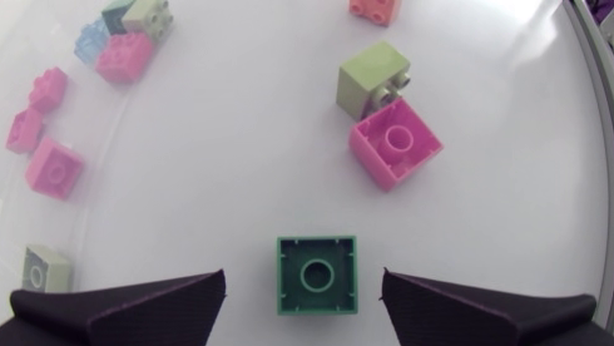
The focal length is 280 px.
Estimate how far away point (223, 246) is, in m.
0.13
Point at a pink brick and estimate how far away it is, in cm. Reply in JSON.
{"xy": [394, 143], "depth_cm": 12.8}
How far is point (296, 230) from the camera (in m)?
0.13
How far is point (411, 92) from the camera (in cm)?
14.8
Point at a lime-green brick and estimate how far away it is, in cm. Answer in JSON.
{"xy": [148, 18], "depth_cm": 14.0}
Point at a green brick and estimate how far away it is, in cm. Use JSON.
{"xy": [316, 257], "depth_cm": 11.5}
